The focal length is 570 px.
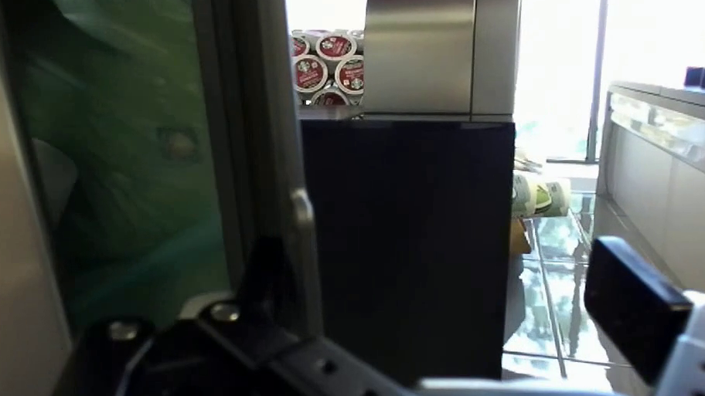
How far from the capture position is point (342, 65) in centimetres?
69.3

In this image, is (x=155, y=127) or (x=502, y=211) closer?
(x=155, y=127)

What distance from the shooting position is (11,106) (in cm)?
12.0

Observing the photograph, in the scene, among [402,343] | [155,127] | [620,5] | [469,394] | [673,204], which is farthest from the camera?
[620,5]

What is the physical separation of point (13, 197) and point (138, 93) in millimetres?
110

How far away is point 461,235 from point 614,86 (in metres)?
1.243

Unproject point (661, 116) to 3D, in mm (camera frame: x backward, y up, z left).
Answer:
(-1109, 156, -586)

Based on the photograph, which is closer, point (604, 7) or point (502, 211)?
point (502, 211)

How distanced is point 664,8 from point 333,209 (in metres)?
3.588

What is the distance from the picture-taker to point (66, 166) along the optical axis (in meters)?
0.245

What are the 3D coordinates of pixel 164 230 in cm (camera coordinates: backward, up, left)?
(-25.2, -1.5, 8.5)

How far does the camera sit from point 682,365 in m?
0.095

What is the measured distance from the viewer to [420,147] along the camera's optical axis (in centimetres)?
41.0

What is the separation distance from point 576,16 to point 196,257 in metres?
3.668

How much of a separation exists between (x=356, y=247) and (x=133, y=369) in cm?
35.5

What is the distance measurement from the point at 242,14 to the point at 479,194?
0.242 metres

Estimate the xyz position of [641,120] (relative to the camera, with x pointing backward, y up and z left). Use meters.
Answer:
(-1.249, 0.168, -0.618)

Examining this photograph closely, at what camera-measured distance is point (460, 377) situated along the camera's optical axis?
1.469 feet

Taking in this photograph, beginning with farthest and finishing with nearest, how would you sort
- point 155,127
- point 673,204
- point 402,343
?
point 673,204 > point 402,343 > point 155,127

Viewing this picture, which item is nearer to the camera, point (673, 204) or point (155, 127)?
point (155, 127)

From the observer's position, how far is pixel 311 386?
0.086m

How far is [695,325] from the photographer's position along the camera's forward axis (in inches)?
4.49

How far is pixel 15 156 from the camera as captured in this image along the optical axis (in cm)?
12.4
